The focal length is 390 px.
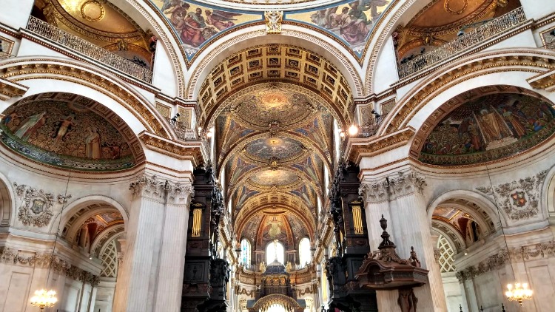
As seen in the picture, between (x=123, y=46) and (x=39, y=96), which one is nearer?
(x=39, y=96)

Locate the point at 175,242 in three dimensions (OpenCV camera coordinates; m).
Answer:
(-3.75, 3.16, 14.26)

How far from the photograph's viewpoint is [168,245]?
14.0m

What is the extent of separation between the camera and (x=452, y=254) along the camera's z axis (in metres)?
20.0

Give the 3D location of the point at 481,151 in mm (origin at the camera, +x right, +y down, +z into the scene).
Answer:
(8060, -161, 15398)

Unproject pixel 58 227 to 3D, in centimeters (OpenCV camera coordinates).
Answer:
(-840, 274, 1495)

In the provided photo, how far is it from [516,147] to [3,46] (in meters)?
17.9

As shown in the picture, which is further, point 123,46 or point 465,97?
point 123,46

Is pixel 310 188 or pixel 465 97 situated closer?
pixel 465 97

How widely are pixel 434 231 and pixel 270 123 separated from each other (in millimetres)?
12895

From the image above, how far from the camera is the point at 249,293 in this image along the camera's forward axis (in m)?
39.6

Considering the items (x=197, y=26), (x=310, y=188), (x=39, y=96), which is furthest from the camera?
(x=310, y=188)

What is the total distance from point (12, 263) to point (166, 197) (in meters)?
5.78

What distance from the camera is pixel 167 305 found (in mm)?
13266

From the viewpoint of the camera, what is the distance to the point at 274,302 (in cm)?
3684

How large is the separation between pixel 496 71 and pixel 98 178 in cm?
1517

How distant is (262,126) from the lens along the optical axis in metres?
27.2

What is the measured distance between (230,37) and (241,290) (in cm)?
2777

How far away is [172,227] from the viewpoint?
47.2 feet

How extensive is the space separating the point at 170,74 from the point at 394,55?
32.1ft

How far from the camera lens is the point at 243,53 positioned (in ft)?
64.2

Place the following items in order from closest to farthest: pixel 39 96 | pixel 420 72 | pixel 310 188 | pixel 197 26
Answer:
pixel 39 96 < pixel 420 72 < pixel 197 26 < pixel 310 188

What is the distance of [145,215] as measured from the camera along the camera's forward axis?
1380 centimetres
